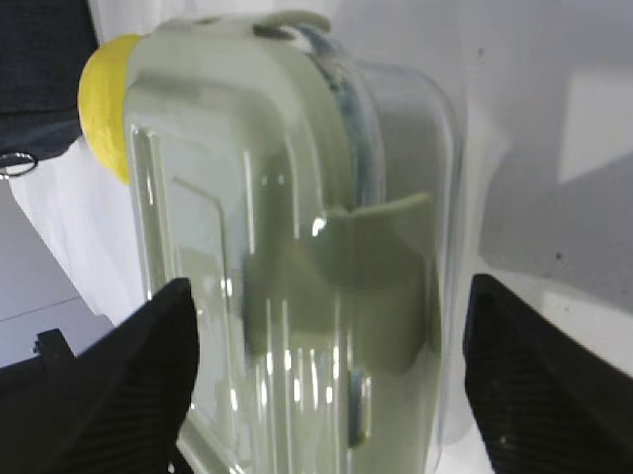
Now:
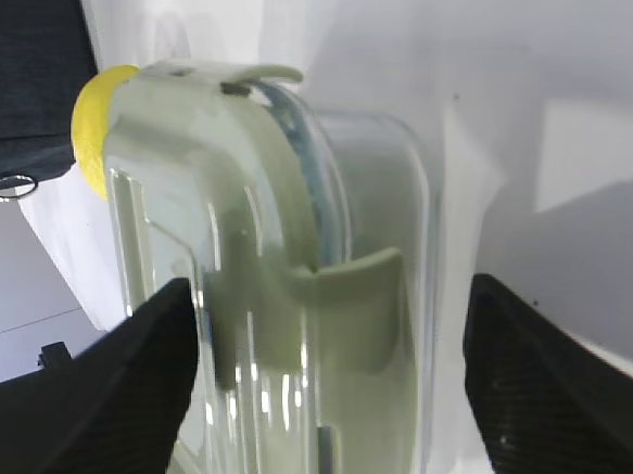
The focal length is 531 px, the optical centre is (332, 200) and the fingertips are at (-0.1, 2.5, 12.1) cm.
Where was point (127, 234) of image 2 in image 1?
[146, 194]
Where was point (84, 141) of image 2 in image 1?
[91, 110]
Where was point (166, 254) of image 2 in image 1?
[190, 210]
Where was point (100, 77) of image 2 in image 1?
[108, 45]
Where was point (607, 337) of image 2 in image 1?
out of view
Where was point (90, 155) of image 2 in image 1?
[98, 124]
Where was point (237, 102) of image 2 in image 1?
[272, 43]
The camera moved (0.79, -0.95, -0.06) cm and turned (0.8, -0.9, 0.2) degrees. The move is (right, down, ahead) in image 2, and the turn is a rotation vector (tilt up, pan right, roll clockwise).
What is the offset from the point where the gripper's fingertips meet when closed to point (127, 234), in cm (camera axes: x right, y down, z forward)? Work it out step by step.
Same point in image 1: (146, 194)
Lens distortion: small
Corrected for the turn = (146, 194) rotated by (-0.8, 0.9, -0.2) degrees = (155, 202)
Disparity in y = 202 - 234 = -32 px
Pixels from centre = 202 - 200 = 2 px
Depth = (focal length * move down - pixels from centre * move ahead) / disparity = (531 * (-0.95) - 2 * (-0.06)) / (-32) = (-504.45 - (-0.12)) / (-32) = -504.33 / (-32) = 15.8 cm
Right of the camera = (x - centre x) * depth / focal length = (127 - 332) * 15.8 / 531 = -6.1 cm
Down from the camera = (y - centre y) * depth / focal length = (234 - 200) * 15.8 / 531 = 1.0 cm
Offset = (right, down, depth) - fingertips = (-6.1, 1.0, 15.8) - (-0.1, 2.5, 12.1) = (-6.0, -1.5, 3.7) cm
Would the fingertips close on that exact spot? no
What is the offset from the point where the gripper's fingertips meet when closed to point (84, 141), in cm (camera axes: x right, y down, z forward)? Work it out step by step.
Same point in image 1: (91, 110)
Lens distortion: small
Corrected for the turn = (91, 110) rotated by (-0.8, 0.9, -0.2) degrees = (101, 119)
Disparity in y = 119 - 141 = -22 px
Pixels from centre = 119 - 200 = -81 px
Depth = (focal length * move down - pixels from centre * move ahead) / disparity = (531 * (-0.95) - (-81) * (-0.06)) / (-22) = (-504.45 - 4.86) / (-22) = -509.31 / (-22) = 23.2 cm
Right of the camera = (x - centre x) * depth / focal length = (84 - 332) * 23.2 / 531 = -10.8 cm
Down from the camera = (y - centre y) * depth / focal length = (141 - 200) * 23.2 / 531 = -2.6 cm
Offset = (right, down, depth) - fingertips = (-10.8, -2.6, 23.2) - (-0.1, 2.5, 12.1) = (-10.7, -5.1, 11.1) cm
Would the fingertips close on that exact spot? no
